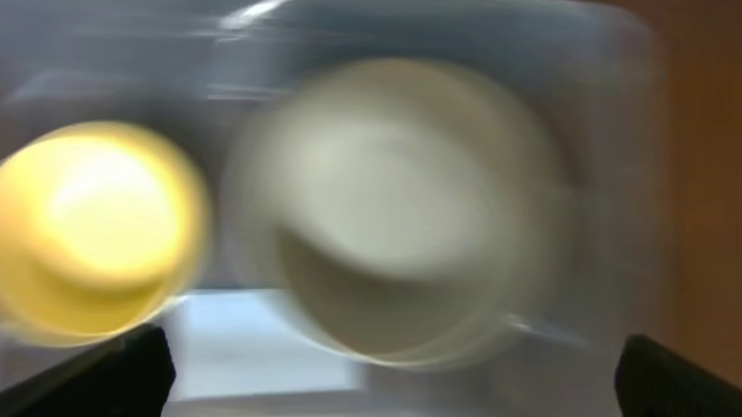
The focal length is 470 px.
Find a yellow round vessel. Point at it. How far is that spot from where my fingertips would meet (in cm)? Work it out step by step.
Where the fingertips would meet: at (385, 369), depth ~ 9.5 cm
Yellow round vessel: at (79, 236), depth ~ 30.9 cm
Forward = object depth - fingertip depth = 30.9 - 9.5 = 21.4 cm
Right of the fingertips ~ -20.5 cm
Down from the fingertips ~ -0.9 cm
Total distance = sqrt(forward**2 + right**2 + down**2) = sqrt(21.4**2 + (-20.5)**2 + (-0.9)**2) = 29.6 cm
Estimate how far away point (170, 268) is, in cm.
31.9
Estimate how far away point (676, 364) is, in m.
0.077
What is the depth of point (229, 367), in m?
0.327
